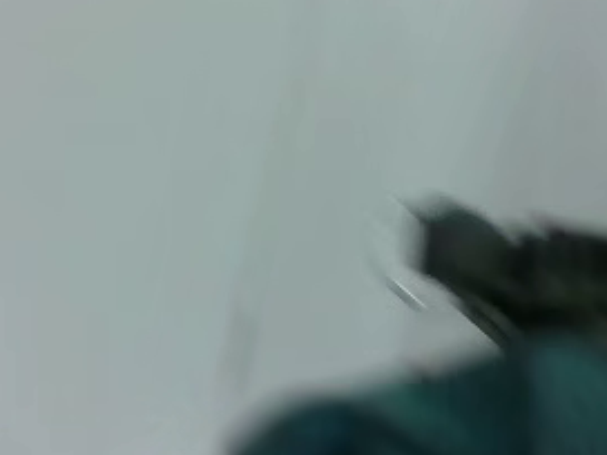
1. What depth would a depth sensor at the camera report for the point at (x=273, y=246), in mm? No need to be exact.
774
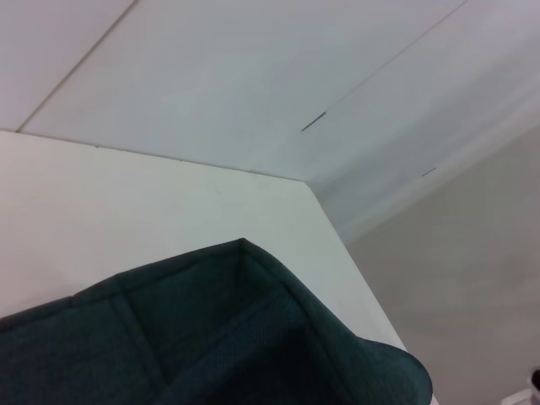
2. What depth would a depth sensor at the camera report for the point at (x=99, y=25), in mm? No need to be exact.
385
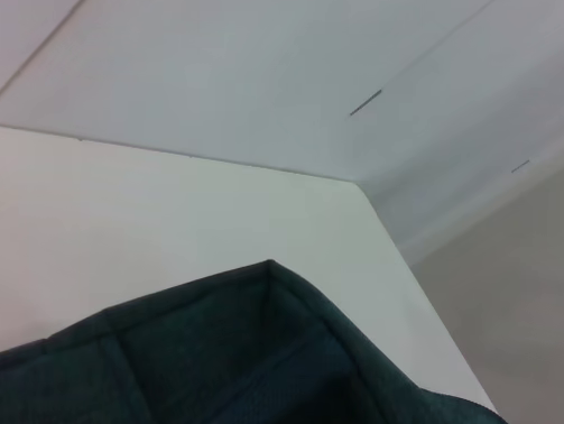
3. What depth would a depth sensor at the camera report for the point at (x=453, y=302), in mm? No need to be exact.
1657
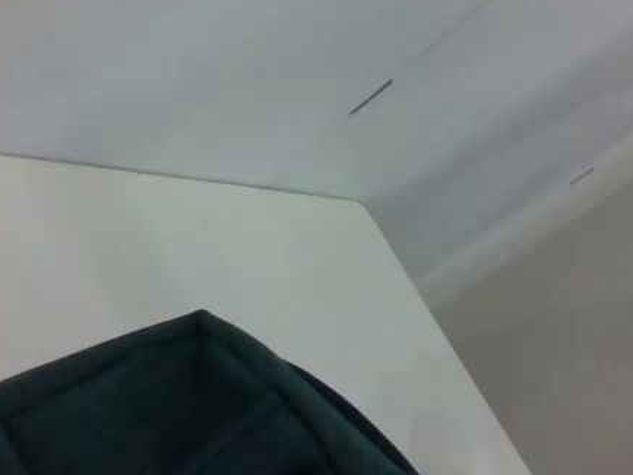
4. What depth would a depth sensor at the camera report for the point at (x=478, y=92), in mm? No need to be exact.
829
